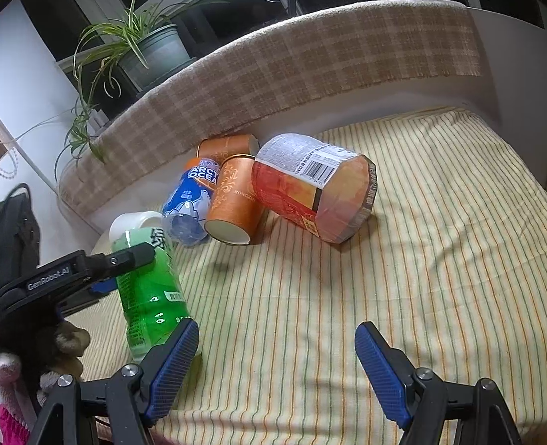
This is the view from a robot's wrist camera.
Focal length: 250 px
[INFO] the spot at (194, 90) / the green cup at (150, 293) distance: 30 centimetres
[INFO] the striped cloth at (392, 277) / the plaid backrest at (312, 65) distance: 30 centimetres
[INFO] the spot at (473, 191) / the spot at (317, 357) distance: 22 centimetres
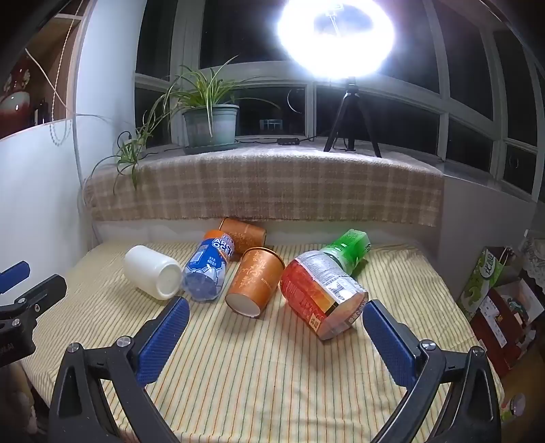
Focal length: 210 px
[INFO] the white cup at (153, 272) / the red-labelled bottle at (324, 293) distance: 24 centimetres
[INFO] the orange patterned cup at (254, 279) / the blue-labelled bottle at (208, 269) distance: 7 centimetres
[INFO] the spot at (189, 157) / the spot at (174, 308) distance: 38 centimetres
